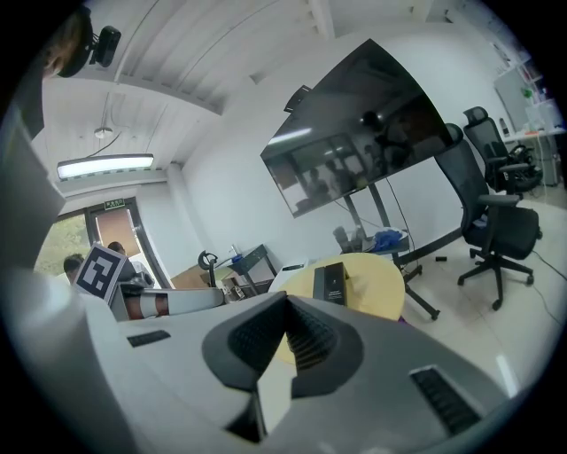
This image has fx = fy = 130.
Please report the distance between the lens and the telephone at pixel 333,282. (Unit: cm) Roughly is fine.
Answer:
It's 41 cm away.
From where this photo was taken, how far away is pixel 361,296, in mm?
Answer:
359 mm or so.
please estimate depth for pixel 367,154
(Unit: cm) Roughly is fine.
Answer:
About 59 cm from the camera.
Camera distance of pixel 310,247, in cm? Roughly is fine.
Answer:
I'd estimate 142 cm.
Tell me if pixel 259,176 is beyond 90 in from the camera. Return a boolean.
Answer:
false
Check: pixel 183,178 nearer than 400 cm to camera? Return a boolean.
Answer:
true
